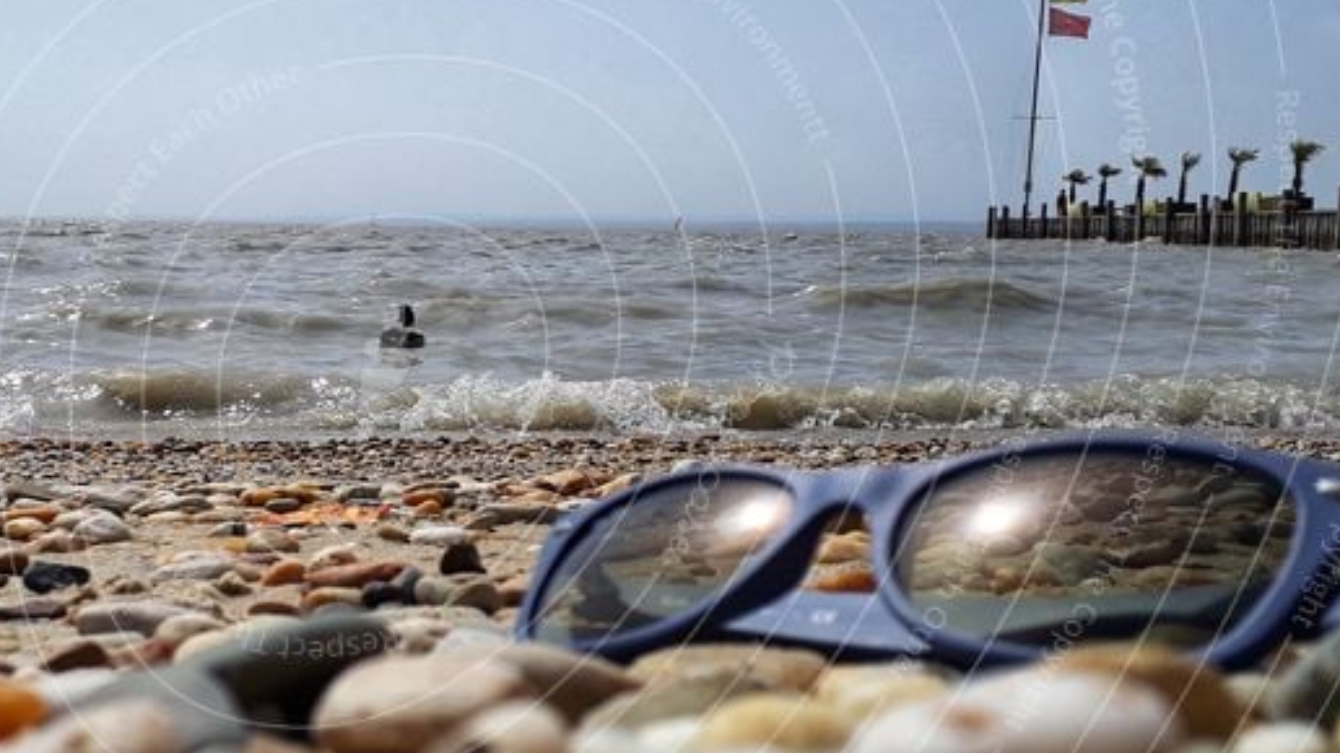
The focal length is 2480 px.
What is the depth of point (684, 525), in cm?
30.4
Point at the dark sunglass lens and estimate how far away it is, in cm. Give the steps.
Location: (1094, 549)
Opposite edges: (897, 559), (1297, 528)
Apparent size = sqrt((1297 - 897)^2 + (559 - 528)^2) = 401 px
Real size: about 4.6 cm
Distance from the camera = focal length * real size / apparent size = 2480 * 4.6 / 401 = 28.4 cm
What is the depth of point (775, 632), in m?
0.279
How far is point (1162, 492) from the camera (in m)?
0.286
